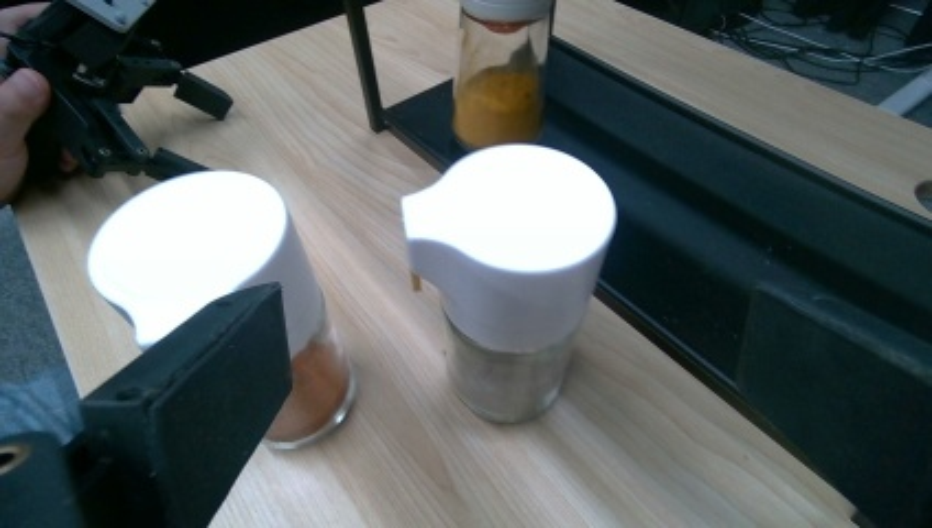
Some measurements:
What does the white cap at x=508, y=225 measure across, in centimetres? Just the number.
6.5
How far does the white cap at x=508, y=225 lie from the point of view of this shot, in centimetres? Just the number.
14.9
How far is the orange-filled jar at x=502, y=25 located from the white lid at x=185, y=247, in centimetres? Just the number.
20.9
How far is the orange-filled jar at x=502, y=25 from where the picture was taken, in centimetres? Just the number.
27.0
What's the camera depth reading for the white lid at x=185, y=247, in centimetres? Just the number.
14.6
